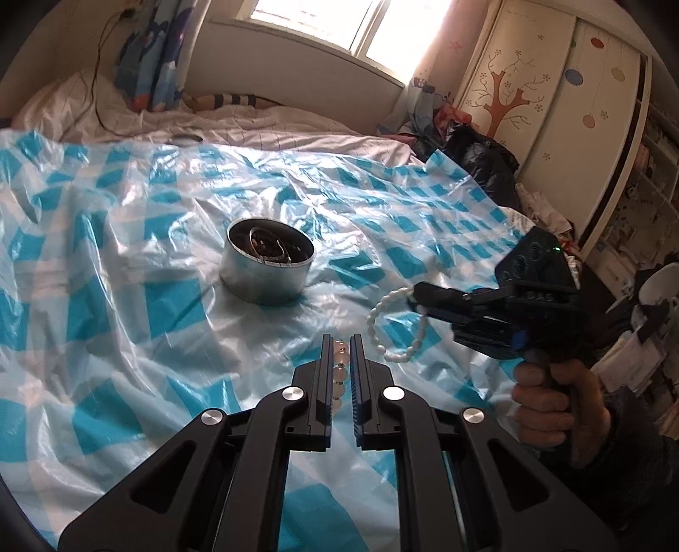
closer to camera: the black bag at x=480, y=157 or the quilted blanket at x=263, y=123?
The quilted blanket
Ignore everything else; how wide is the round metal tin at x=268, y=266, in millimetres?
Approximately 86 millimetres
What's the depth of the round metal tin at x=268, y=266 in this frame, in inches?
Approximately 9.0 inches
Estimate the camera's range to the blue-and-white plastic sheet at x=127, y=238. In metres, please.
Approximately 0.211 metres
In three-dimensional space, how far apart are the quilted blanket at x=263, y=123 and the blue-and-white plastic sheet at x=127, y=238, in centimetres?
Approximately 75.0 centimetres
